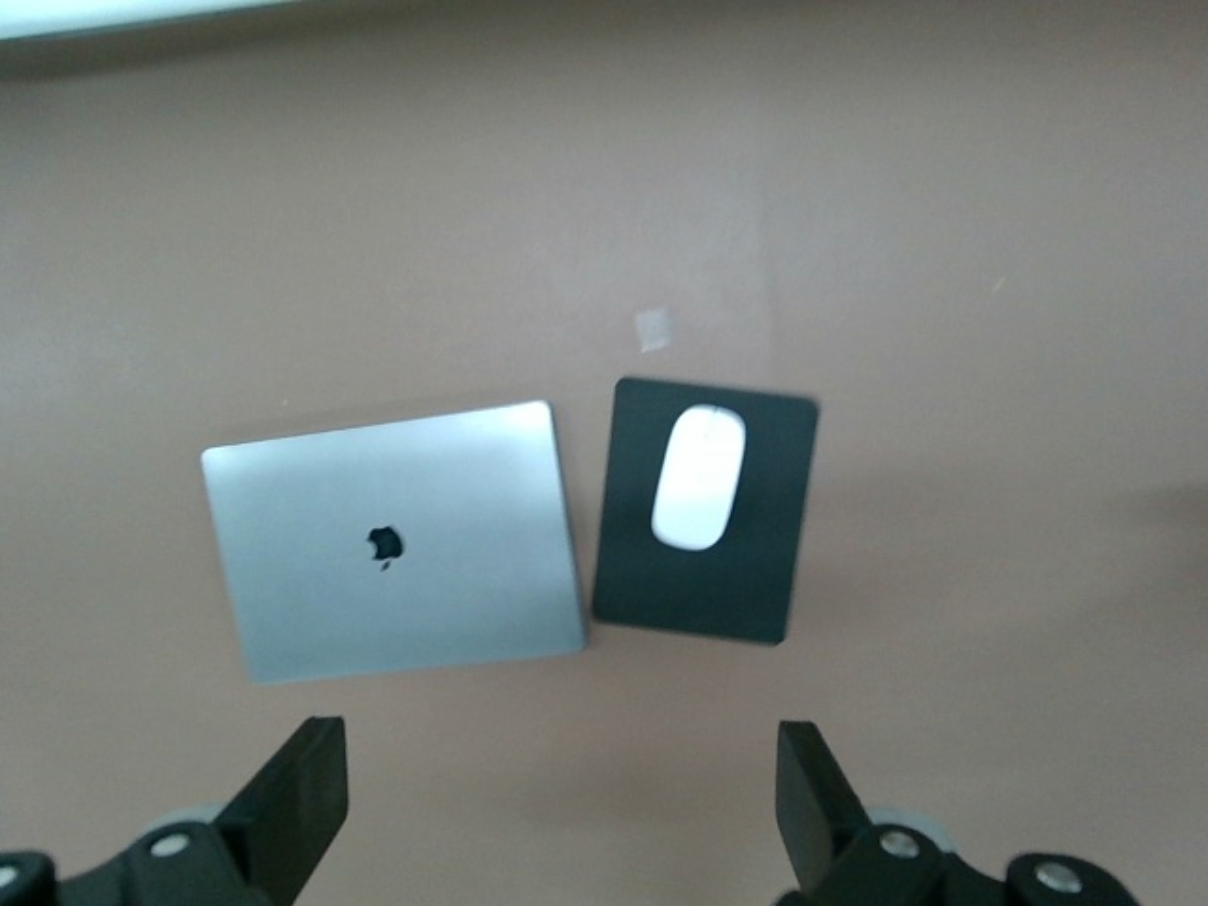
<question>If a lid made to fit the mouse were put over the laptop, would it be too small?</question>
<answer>yes</answer>
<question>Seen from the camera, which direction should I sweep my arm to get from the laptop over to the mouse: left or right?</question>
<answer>right</answer>
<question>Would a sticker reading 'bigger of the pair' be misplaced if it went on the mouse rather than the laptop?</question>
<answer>yes</answer>
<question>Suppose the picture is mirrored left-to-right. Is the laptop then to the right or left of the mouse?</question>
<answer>right</answer>
